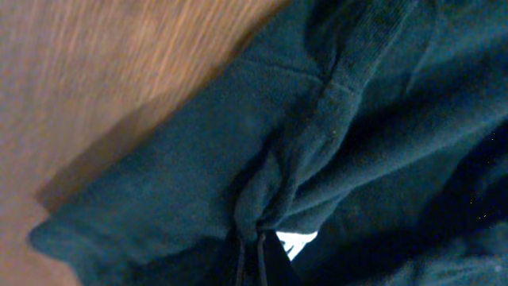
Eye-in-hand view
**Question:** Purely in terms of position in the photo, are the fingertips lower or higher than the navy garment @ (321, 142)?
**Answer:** Lower.

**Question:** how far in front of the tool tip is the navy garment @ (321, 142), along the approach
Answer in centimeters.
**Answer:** 1.5 centimeters.

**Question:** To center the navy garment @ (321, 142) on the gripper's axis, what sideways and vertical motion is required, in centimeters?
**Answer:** Right by 2.6 centimeters, up by 3.1 centimeters.

